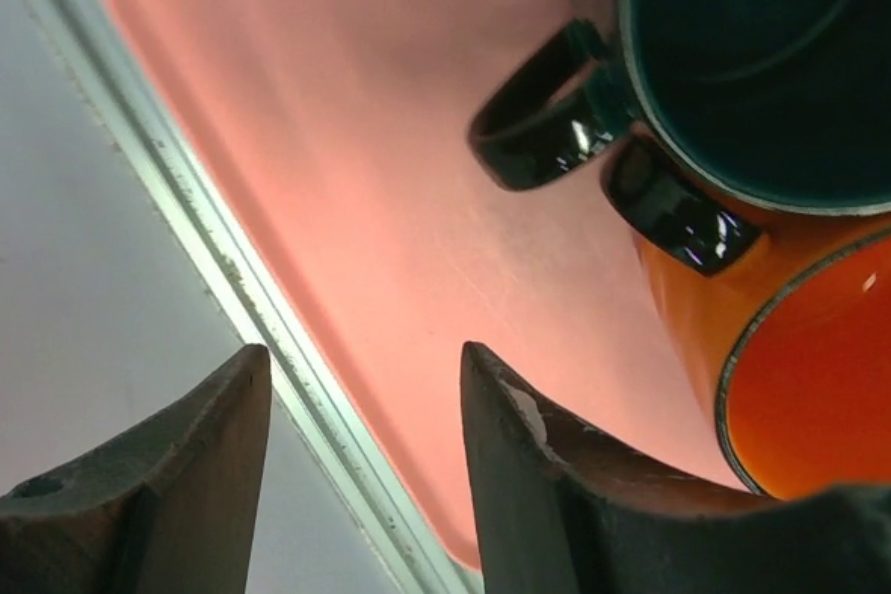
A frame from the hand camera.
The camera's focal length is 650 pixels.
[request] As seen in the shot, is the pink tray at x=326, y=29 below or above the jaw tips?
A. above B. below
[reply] A
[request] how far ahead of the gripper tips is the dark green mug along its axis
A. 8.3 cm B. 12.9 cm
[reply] A
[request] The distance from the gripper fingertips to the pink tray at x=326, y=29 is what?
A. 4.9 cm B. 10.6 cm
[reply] B
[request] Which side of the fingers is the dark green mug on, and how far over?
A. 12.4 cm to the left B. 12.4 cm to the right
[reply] B
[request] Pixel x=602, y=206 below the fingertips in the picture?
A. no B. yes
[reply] A
